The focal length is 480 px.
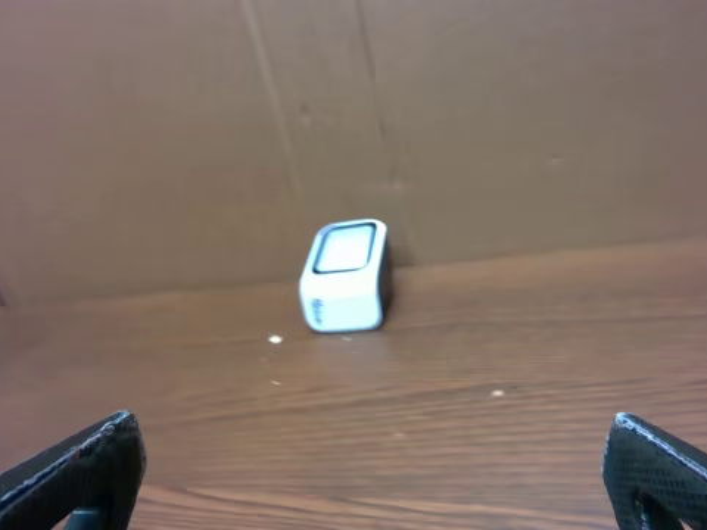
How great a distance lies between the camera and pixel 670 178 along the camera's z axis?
52.2cm

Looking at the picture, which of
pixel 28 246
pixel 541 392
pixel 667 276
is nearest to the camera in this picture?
pixel 541 392

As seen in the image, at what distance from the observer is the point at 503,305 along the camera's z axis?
50.6 cm

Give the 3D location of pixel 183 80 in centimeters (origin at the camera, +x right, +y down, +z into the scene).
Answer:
(-23.0, -25.0, 65.2)

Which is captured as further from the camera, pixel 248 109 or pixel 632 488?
pixel 248 109

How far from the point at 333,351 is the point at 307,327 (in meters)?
0.075

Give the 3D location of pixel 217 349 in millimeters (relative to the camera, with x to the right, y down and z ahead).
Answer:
(-163, 102, 579)

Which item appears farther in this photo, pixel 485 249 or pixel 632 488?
pixel 485 249

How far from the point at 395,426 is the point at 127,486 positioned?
1.023 ft

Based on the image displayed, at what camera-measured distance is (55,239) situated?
0.851 m

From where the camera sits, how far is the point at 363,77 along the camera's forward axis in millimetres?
579

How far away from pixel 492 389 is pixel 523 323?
0.103 m

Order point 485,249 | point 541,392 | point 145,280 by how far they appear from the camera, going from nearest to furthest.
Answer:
point 541,392 → point 485,249 → point 145,280

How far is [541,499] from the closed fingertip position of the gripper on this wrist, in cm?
24.9

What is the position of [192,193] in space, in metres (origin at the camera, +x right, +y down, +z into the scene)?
(-0.241, -0.107, 0.723)

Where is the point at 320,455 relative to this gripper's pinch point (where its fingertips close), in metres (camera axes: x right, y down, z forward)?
(-0.029, 0.114, 0.277)

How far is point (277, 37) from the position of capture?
59.0 cm

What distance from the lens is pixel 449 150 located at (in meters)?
0.583

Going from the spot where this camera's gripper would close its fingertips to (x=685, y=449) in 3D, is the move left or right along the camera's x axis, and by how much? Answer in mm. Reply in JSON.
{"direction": "right", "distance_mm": 49}

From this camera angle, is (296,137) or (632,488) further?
(296,137)

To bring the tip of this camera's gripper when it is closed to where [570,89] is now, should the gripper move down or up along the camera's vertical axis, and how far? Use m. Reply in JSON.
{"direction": "up", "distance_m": 0.229}

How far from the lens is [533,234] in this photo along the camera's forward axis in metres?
0.594

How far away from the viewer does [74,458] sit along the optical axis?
0.075 metres

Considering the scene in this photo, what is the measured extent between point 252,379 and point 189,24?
457 millimetres

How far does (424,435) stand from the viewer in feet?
1.195

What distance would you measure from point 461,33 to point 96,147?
1.852ft

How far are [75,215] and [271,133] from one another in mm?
406
